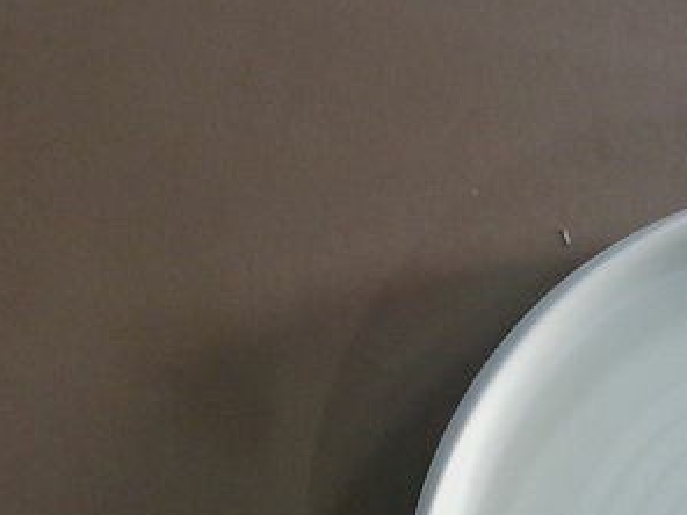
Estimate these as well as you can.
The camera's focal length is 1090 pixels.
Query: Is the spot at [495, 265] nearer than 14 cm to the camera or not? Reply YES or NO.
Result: NO
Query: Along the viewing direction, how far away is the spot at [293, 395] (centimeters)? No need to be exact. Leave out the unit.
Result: 24
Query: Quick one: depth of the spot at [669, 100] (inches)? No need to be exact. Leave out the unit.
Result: 10
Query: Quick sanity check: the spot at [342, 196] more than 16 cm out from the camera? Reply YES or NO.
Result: YES
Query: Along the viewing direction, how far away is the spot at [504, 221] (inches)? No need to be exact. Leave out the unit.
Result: 10
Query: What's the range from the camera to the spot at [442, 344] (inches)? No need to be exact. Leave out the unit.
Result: 10
